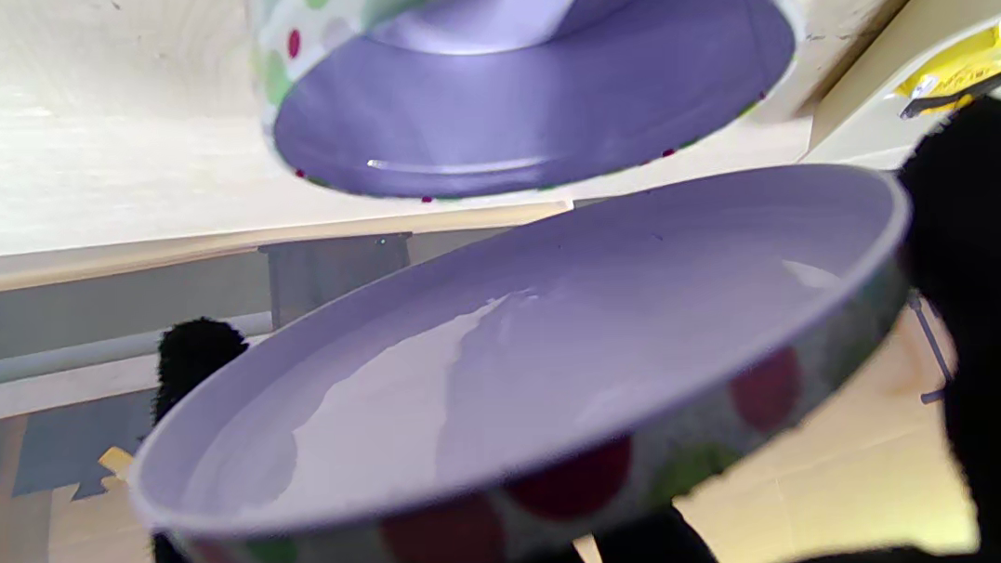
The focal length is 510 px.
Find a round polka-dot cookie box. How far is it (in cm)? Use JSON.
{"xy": [525, 51], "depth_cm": 19.0}
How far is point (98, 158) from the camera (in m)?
0.252
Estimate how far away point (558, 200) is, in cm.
51.9
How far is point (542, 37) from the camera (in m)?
0.186
